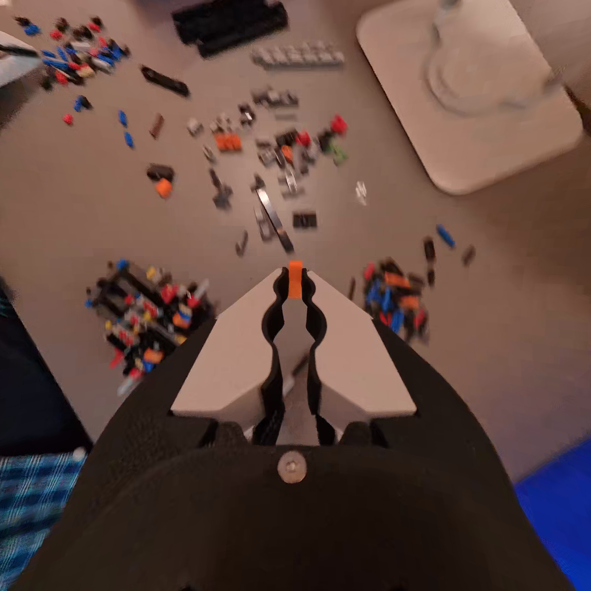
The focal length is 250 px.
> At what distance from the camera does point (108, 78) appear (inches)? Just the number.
11
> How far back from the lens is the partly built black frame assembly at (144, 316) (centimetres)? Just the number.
22
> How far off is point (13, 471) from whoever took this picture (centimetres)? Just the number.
20
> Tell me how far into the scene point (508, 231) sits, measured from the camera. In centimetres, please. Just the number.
25
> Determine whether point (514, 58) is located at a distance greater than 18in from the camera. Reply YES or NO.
NO
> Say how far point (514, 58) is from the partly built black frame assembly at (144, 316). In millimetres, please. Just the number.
457
